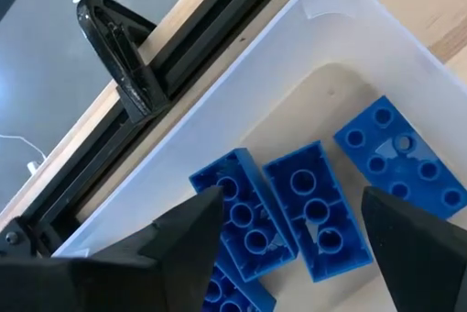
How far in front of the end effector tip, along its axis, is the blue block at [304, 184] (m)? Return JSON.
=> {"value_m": 0.042}
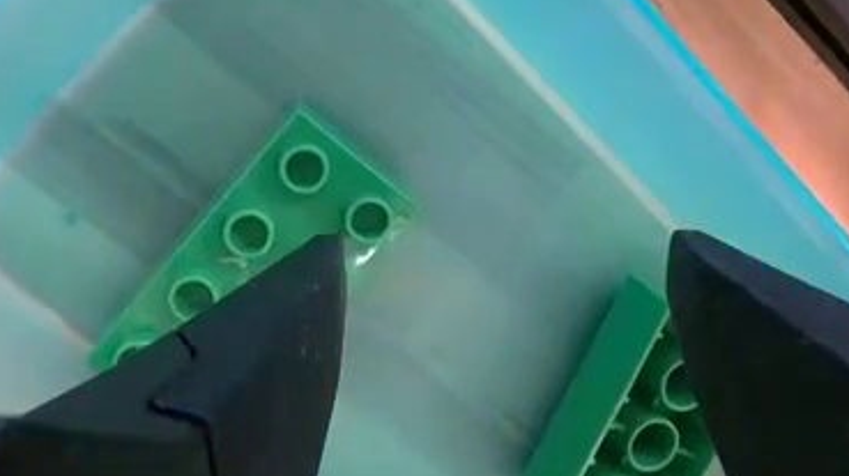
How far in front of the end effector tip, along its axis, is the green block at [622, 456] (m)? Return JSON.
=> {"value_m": 0.041}
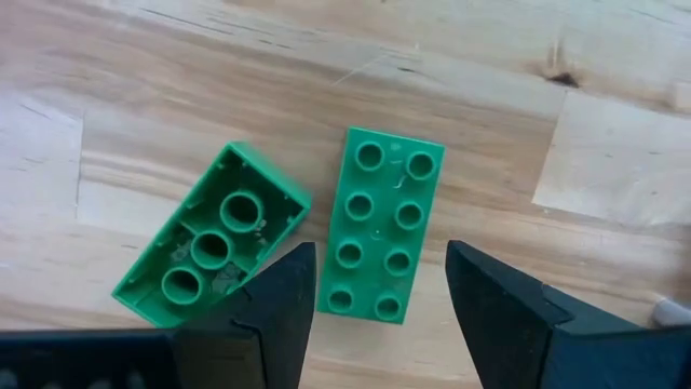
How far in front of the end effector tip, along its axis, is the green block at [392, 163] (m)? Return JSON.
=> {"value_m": 0.013}
